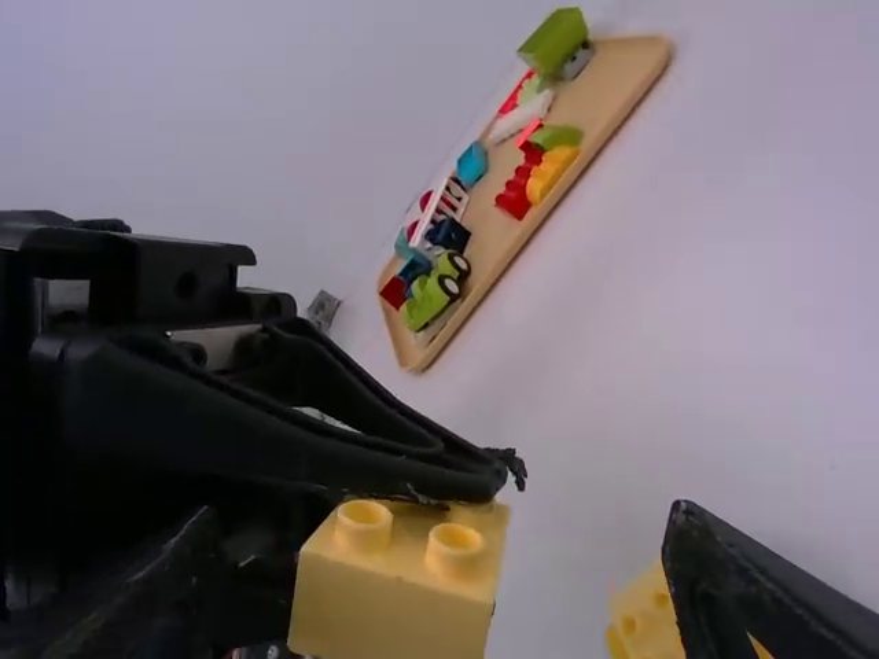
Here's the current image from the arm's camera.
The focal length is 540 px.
- Quick one: lateral offset from the jaws to the yellow block @ <392, 604>?
- The side-to-side move that centers the gripper on the yellow block @ <392, 604> is 0.9 cm to the left.
